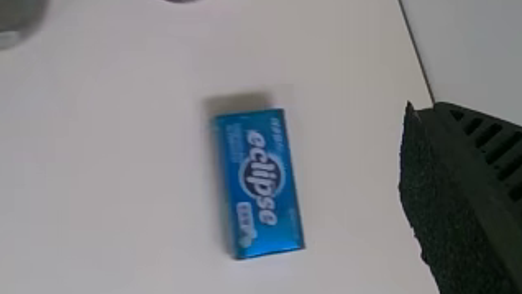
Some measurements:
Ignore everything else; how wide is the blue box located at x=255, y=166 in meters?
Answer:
0.039 m
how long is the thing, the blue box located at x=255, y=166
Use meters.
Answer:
0.075 m
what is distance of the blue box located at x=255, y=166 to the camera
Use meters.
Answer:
0.345 m
